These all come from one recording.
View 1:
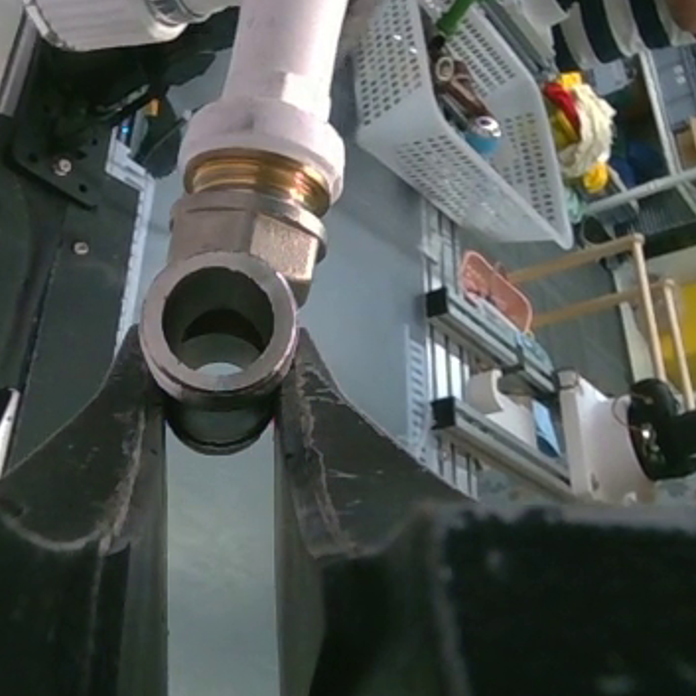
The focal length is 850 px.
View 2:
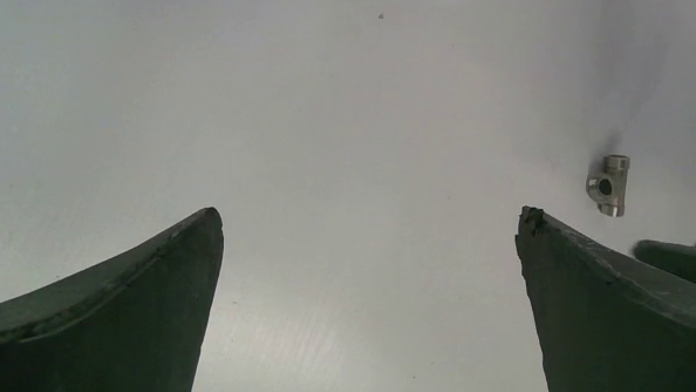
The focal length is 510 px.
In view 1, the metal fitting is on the left.
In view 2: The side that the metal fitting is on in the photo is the right.
